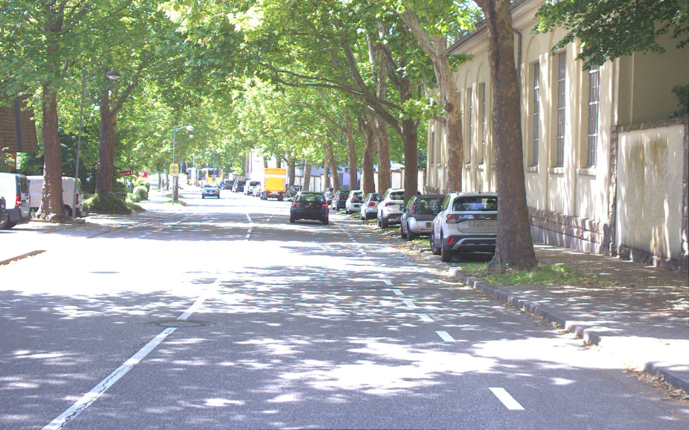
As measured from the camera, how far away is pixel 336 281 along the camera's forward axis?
20522 mm

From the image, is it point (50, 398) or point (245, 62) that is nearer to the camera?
point (50, 398)

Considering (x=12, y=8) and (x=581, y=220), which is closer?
(x=581, y=220)

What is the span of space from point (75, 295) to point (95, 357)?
6340 mm

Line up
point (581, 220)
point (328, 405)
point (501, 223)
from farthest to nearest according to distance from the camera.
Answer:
point (581, 220) > point (501, 223) > point (328, 405)

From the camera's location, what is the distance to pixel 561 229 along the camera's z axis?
34.6 meters

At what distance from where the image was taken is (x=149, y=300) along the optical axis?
16721mm

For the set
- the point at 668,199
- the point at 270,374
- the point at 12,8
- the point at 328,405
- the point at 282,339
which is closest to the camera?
the point at 328,405

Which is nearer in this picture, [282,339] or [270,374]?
[270,374]

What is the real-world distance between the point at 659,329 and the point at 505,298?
16.2ft

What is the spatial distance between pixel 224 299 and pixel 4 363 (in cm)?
645

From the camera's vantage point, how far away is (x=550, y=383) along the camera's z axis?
998 cm

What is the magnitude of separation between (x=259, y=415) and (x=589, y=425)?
87.1 inches

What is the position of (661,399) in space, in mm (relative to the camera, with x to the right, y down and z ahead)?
(2420, 1423, 9310)

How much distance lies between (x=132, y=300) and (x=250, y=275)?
16.2ft

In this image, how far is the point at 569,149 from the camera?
3526 centimetres

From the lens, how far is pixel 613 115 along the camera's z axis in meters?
29.3

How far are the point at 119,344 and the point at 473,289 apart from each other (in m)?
8.80

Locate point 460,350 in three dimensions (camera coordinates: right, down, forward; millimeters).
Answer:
(1137, 1346, 11850)

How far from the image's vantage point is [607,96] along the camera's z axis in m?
31.3

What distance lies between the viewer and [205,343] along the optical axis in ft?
39.6

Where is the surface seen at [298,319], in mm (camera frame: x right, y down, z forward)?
(-515, 1277, 14489)

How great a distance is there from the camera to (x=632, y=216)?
2724cm
